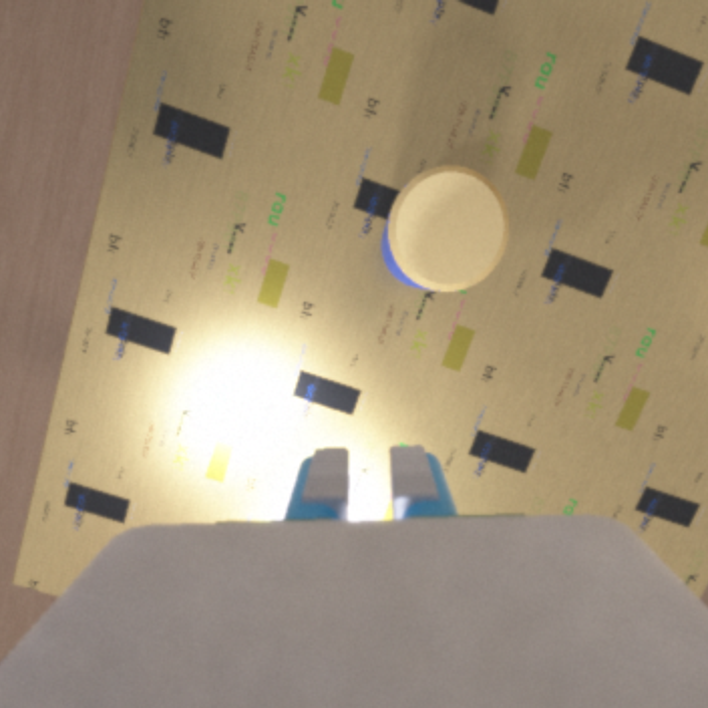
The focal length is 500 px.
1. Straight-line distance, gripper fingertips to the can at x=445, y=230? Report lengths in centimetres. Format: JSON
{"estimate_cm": 17.3}
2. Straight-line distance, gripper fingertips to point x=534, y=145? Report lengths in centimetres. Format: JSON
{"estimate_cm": 33.3}
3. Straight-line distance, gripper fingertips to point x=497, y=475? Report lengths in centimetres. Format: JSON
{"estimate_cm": 31.4}
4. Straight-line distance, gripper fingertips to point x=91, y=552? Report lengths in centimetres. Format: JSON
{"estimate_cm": 40.6}
